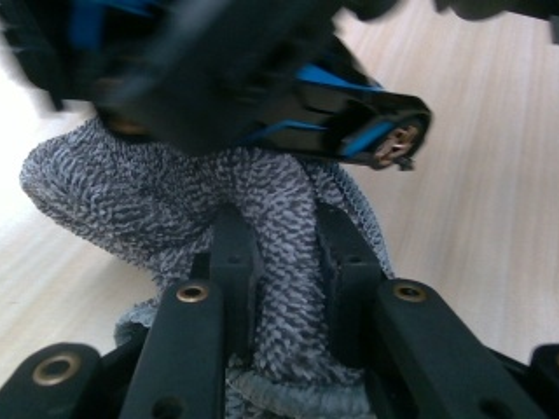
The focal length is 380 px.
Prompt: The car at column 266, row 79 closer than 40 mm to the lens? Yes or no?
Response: no

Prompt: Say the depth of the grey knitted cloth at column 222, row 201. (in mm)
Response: 104 mm

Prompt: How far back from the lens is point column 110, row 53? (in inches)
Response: 2.3 in

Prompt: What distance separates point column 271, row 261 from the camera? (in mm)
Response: 89 mm

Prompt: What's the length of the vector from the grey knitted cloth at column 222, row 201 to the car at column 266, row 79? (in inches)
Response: 1.7 in

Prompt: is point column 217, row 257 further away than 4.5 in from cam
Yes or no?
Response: no

